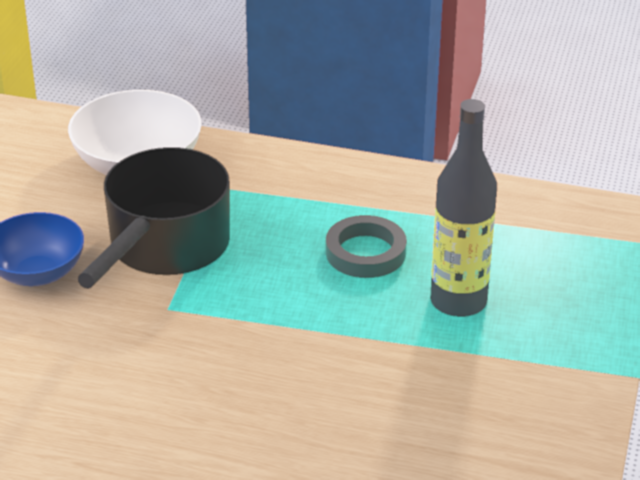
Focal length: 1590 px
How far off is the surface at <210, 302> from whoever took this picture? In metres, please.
It's 2.09 meters away.

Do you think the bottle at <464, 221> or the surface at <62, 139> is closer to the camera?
The bottle at <464, 221> is nearer the lens.

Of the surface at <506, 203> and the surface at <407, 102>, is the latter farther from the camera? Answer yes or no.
yes

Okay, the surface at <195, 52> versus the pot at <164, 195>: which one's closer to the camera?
The pot at <164, 195>, I think.

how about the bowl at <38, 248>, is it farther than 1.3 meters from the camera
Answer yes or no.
yes

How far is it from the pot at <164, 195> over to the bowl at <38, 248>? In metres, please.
The distance is about 0.20 meters.

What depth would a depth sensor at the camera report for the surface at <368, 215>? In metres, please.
About 2.20 meters from the camera.

